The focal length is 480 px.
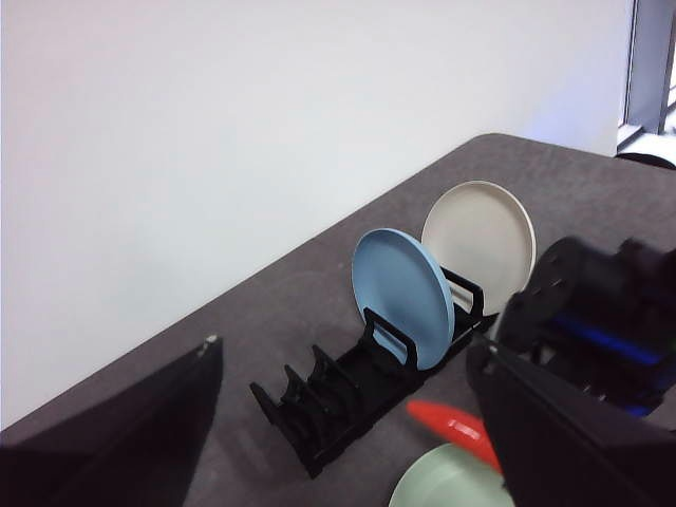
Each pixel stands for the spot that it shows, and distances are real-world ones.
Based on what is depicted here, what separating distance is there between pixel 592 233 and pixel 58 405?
3.096 ft

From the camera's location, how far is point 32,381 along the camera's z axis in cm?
78.6

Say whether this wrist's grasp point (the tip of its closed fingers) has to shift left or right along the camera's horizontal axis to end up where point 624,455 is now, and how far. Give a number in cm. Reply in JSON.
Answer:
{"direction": "right", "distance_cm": 4.2}

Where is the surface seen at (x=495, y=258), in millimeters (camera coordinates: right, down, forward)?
(227, 6, 727)

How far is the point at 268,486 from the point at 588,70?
1.39 metres

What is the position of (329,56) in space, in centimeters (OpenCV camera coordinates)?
(-3.1, -36.1, 87.7)

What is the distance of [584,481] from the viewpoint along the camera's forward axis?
0.267 feet

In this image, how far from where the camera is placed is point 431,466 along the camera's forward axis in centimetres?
55.0

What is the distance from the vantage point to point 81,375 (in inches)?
32.88

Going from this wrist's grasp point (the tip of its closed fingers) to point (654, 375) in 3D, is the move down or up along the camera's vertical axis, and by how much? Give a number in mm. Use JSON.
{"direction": "down", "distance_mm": 51}

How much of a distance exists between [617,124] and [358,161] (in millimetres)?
1087

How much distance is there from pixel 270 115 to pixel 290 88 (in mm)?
61

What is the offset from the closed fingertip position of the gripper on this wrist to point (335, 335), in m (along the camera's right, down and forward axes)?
(-0.017, 0.106, 0.648)

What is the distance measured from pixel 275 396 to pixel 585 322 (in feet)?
1.66

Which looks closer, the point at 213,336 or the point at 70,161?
the point at 70,161

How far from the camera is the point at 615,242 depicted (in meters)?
0.79

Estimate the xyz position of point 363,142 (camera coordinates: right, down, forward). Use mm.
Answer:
(38, -235, 1002)

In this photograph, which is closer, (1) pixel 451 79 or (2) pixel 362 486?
(2) pixel 362 486

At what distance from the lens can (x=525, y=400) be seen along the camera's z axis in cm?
9.9

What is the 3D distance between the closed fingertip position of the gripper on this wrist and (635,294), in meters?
0.25

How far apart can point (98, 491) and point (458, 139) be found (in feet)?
3.89

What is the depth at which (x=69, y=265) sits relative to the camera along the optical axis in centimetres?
75.3

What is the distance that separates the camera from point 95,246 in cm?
76.5

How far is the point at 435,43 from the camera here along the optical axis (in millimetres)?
1011

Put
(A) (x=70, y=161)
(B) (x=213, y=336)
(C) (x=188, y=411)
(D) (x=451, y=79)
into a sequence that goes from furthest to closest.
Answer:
1. (D) (x=451, y=79)
2. (B) (x=213, y=336)
3. (A) (x=70, y=161)
4. (C) (x=188, y=411)

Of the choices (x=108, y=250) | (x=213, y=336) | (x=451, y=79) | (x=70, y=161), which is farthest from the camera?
(x=451, y=79)
